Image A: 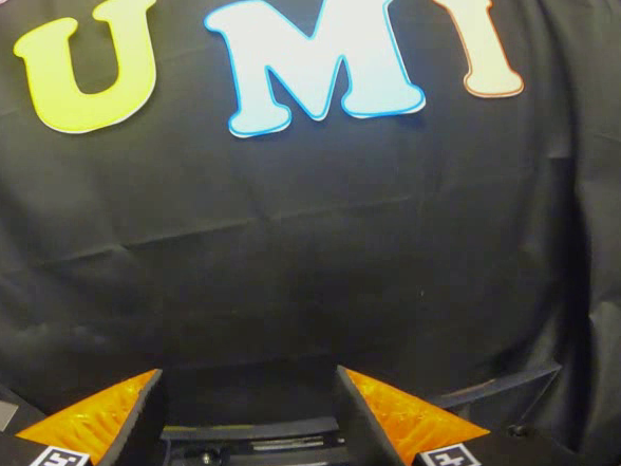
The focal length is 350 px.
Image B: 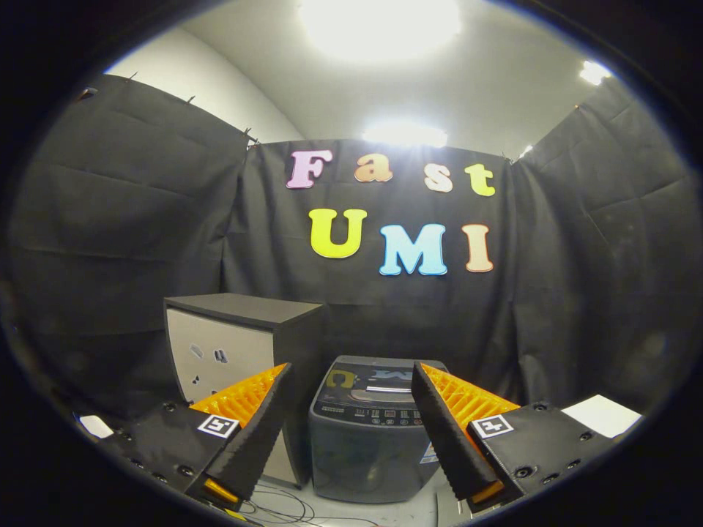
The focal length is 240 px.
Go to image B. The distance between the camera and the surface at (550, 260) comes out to 946 millimeters.
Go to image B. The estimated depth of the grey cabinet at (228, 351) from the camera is 431 millimeters.
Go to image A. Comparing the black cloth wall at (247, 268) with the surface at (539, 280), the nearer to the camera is the black cloth wall at (247, 268).
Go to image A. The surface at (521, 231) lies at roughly 740 millimeters from the camera.
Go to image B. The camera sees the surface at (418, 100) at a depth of 2032 millimeters.
